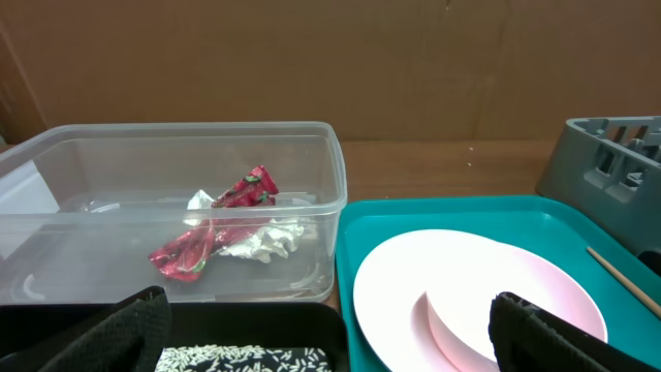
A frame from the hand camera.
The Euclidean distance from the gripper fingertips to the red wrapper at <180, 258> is 21.3 cm.
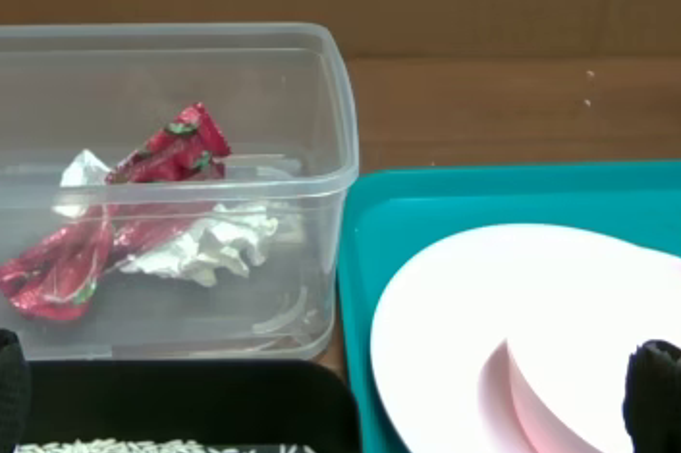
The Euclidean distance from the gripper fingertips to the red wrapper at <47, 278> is 20.6 cm.
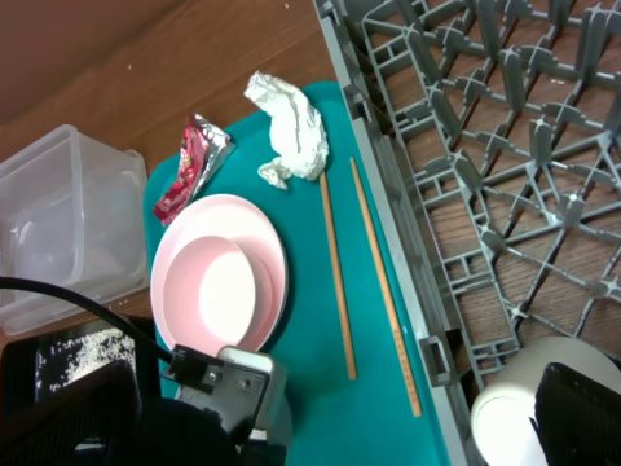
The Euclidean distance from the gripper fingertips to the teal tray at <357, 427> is 31.1 cm.
